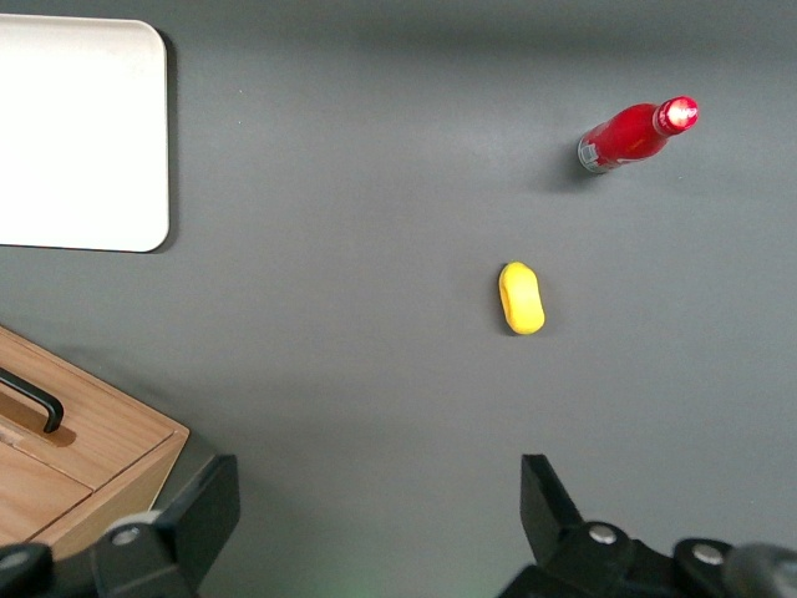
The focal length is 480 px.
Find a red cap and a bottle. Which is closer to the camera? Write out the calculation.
Red cap: at (676, 115), depth: about 38.0 cm
Bottle: at (638, 133), depth: about 42.4 cm
Depths: 38.0 < 42.4
Closer to the camera: red cap
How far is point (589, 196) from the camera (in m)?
0.564
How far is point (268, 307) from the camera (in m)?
0.590
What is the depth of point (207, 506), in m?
0.118
